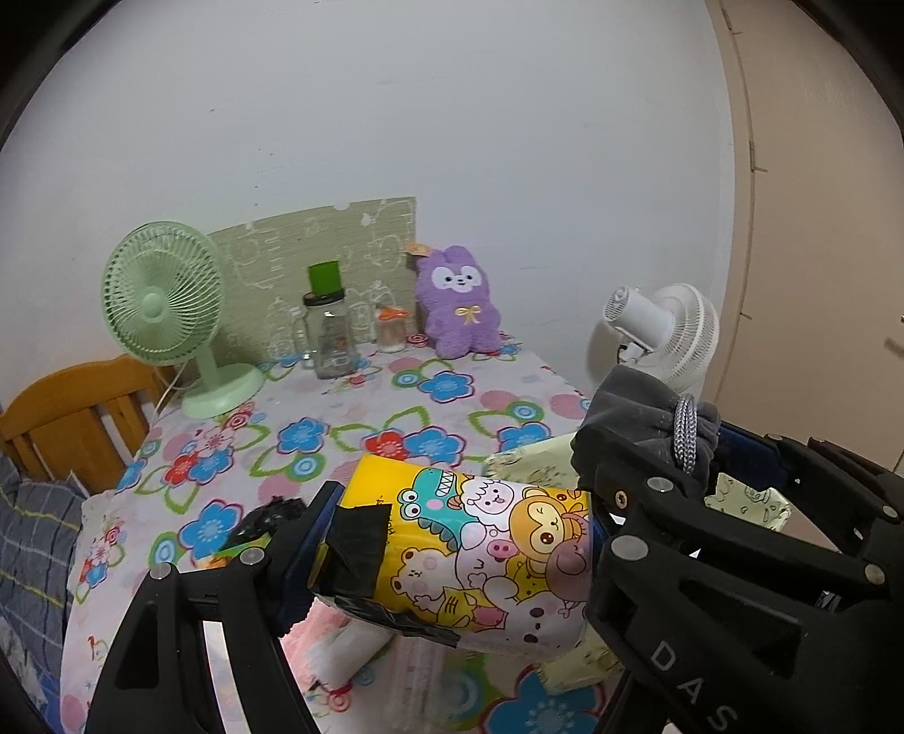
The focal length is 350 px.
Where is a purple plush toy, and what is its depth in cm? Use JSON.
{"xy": [453, 289], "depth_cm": 58.5}
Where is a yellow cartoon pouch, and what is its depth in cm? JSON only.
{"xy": [444, 556], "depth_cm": 8.3}
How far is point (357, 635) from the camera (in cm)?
19.1
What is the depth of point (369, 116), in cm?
47.1
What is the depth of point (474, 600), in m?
0.076
